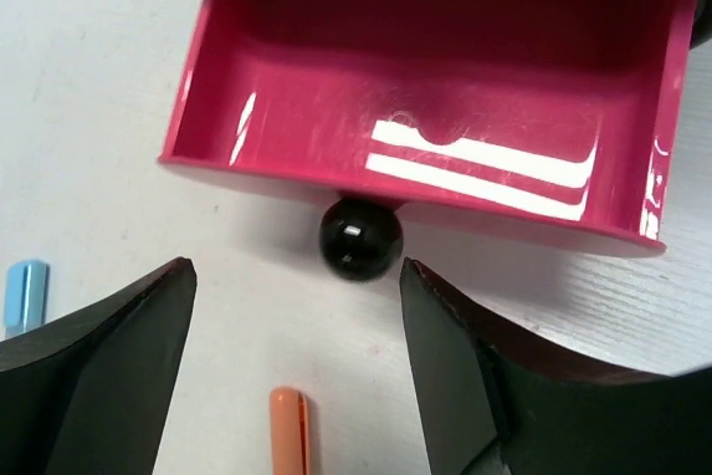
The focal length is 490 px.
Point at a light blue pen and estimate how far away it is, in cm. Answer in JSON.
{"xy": [25, 291], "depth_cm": 32.2}
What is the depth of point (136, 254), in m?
0.313
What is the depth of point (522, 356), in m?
0.077
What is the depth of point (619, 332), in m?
0.209
